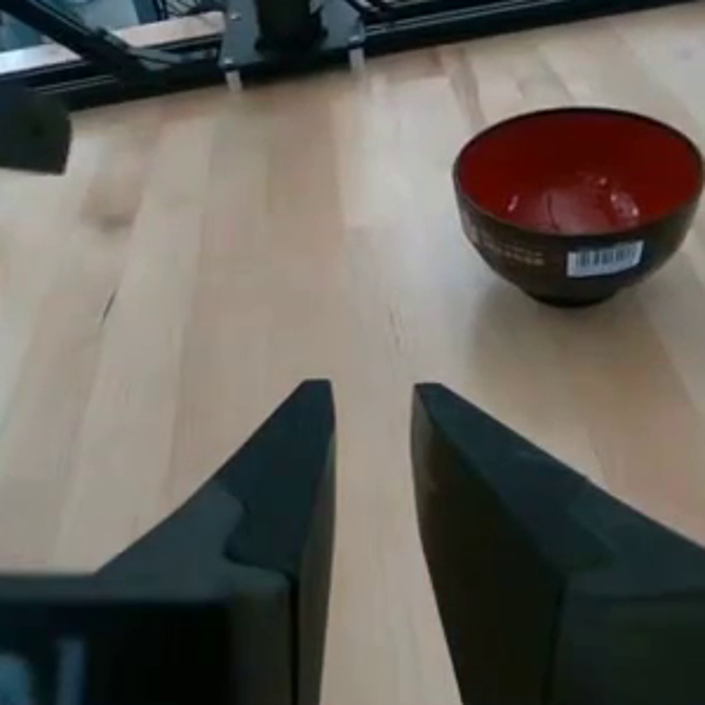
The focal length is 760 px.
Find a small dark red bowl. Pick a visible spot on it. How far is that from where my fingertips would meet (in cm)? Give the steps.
Where the fingertips would meet: at (381, 427), depth ~ 10.9 cm
Small dark red bowl: at (579, 179), depth ~ 40.4 cm
Ahead = object depth - fingertip depth = 40.4 - 10.9 = 29.5 cm
Right of the fingertips ~ 13.5 cm
Down from the fingertips ~ -8.2 cm
Straight-line distance = sqrt(ahead**2 + right**2 + down**2) = sqrt(29.5**2 + 13.5**2 + (-8.2)**2) = 33.5 cm
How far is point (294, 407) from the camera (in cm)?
9.8
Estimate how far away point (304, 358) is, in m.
0.39
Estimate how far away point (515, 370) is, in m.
0.36
